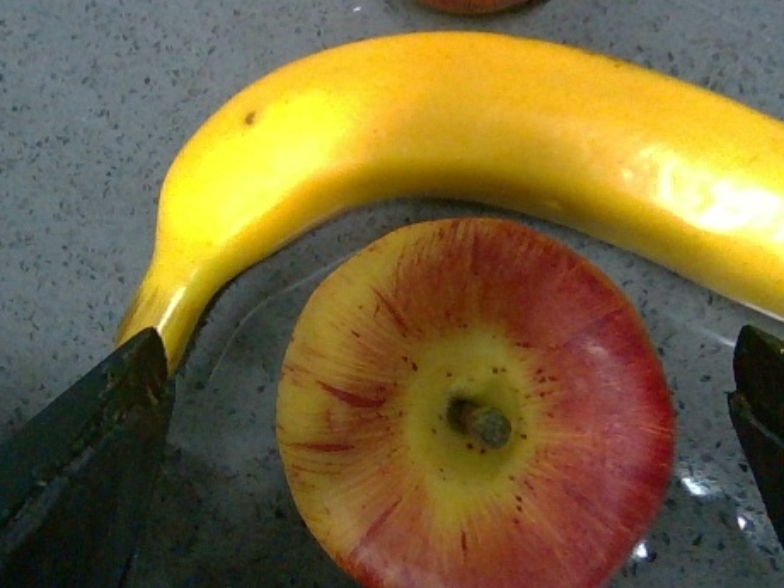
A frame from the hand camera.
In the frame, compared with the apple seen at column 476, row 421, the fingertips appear higher.
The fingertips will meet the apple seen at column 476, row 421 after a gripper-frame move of 0.7 cm right, 1.4 cm down and 0.4 cm back.
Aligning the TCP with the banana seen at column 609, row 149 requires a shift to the right.
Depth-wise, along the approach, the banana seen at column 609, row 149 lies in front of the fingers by 5.1 cm.
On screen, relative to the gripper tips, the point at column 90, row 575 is lower.
